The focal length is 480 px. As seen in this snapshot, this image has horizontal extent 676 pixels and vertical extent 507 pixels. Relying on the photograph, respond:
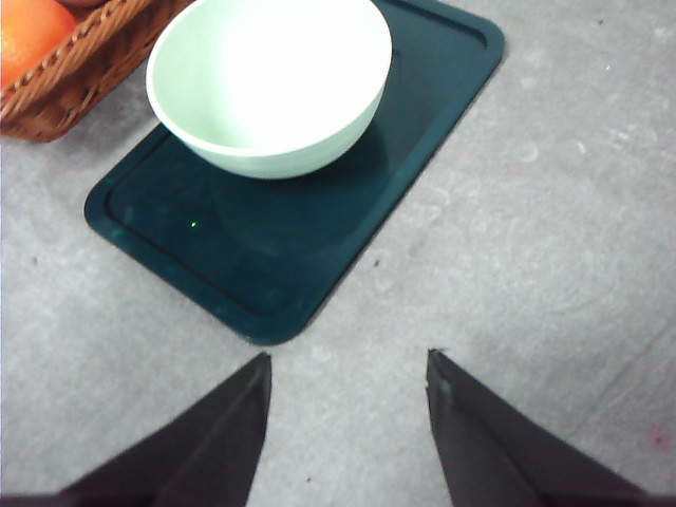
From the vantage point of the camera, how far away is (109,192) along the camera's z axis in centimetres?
29.7

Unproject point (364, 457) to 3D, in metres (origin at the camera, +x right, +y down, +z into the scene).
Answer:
(0.008, 0.098, 0.227)

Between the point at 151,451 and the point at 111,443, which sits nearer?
the point at 151,451

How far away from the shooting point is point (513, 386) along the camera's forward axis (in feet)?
0.77

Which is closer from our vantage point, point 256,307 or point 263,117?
point 256,307

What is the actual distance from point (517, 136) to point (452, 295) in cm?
11.4

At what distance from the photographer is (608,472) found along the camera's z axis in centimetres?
7.2

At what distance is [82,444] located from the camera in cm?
23.9

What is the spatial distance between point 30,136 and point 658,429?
1.272ft

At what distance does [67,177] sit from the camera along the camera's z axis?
0.31 metres

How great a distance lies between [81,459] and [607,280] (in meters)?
0.28

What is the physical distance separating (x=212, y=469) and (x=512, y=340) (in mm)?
196

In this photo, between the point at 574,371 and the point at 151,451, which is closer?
the point at 151,451

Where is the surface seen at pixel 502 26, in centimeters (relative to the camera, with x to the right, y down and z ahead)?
(11.0, -15.9, 33.9)

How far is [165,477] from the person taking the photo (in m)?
0.07

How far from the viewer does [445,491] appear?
0.718 feet

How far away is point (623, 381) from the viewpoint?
0.764ft

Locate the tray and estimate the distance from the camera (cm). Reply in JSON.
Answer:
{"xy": [317, 255], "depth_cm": 27.0}

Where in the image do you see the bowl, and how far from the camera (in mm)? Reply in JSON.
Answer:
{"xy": [269, 82], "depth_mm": 314}
